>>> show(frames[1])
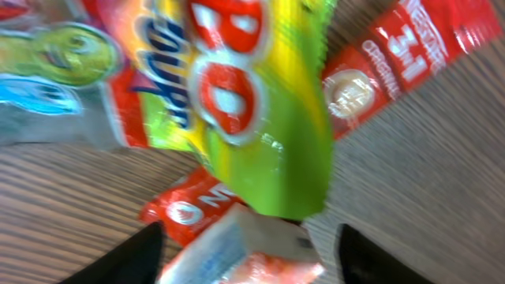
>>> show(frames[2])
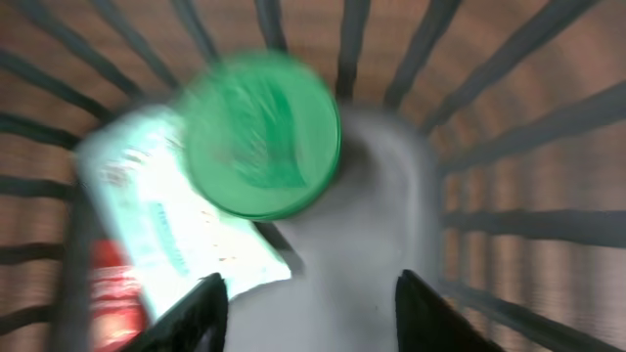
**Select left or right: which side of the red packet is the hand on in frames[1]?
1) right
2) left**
2) left

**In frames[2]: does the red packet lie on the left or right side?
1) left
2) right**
1) left

